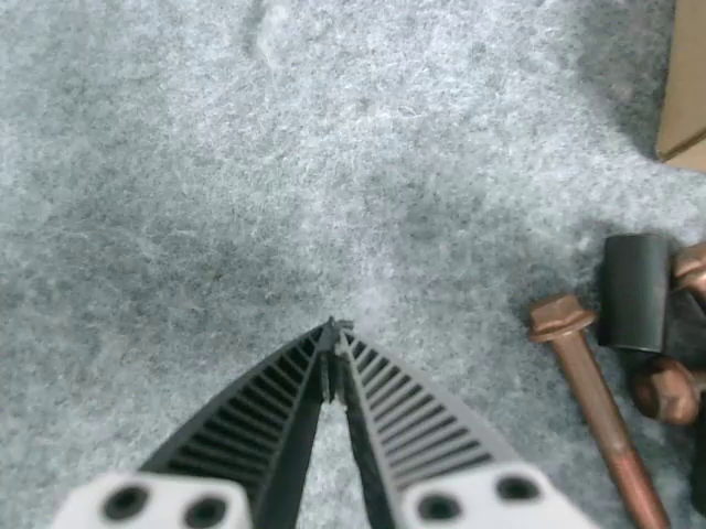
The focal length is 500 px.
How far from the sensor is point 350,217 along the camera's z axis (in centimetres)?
16.4

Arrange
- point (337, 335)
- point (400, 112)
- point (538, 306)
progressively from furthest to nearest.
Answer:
1. point (400, 112)
2. point (538, 306)
3. point (337, 335)

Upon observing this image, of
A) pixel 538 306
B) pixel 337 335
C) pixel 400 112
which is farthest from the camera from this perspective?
pixel 400 112

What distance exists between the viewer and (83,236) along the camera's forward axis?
6.49 inches

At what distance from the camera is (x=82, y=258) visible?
16.4 cm

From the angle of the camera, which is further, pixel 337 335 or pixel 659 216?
pixel 659 216

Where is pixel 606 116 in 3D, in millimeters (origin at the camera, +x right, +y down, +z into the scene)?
(85, -50, 169)

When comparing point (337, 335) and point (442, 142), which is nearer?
point (337, 335)

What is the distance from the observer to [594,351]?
155mm

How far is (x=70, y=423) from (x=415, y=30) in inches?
6.80

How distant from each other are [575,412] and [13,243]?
18.8cm

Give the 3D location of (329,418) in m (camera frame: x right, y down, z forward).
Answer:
(-0.008, 0.047, 0.153)

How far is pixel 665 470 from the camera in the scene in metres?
0.149

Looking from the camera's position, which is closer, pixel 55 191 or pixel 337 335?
pixel 337 335

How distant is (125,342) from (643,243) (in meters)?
0.161

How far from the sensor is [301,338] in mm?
124

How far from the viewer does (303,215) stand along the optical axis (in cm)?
16.5

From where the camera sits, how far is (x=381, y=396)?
0.098m

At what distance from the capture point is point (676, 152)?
156mm

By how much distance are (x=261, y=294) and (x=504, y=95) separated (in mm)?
106

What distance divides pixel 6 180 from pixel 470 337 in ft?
0.536

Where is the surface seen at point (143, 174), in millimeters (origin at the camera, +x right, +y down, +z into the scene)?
(-71, -30, 168)

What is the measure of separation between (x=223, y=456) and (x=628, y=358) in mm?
128
